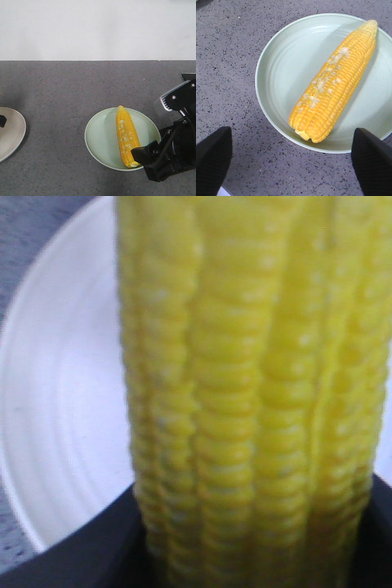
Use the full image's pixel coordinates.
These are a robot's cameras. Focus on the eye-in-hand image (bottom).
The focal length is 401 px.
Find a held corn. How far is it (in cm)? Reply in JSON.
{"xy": [262, 401], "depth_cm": 6.6}
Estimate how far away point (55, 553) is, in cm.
6.9
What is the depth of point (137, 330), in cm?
6.6
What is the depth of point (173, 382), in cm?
6.6
